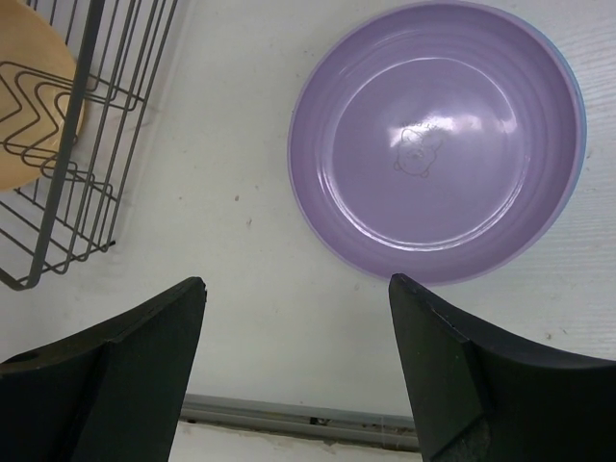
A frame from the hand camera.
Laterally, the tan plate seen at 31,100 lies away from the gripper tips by 0.28 m to the left.
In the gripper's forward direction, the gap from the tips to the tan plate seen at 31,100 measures 0.27 m.
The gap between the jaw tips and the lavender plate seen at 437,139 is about 0.19 m.
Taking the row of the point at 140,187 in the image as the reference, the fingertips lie below it.
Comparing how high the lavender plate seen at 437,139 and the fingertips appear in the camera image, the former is higher.
